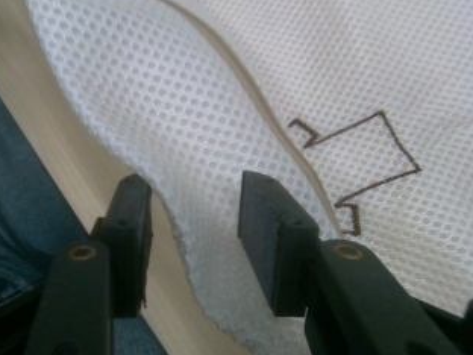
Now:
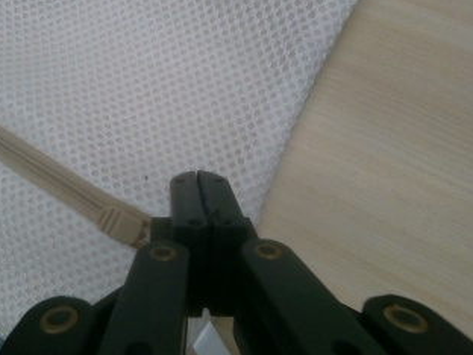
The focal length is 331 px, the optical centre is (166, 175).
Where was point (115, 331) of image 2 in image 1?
on the gripper
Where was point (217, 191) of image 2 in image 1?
on the gripper
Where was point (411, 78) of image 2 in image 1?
out of view
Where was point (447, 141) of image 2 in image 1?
out of view
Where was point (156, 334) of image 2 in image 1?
on the gripper
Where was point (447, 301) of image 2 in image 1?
out of view
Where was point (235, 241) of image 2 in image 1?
on the gripper
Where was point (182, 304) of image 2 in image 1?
on the gripper
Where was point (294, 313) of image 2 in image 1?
on the gripper
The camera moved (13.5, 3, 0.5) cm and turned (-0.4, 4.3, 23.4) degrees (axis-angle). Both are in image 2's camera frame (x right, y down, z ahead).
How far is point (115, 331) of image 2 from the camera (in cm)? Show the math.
Same point in image 1: it moves with the camera, so can't triangulate
Depth ≈ 5.0 cm
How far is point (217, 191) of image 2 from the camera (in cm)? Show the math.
Same point in image 1: it moves with the camera, so can't triangulate
Depth ≈ 8.9 cm
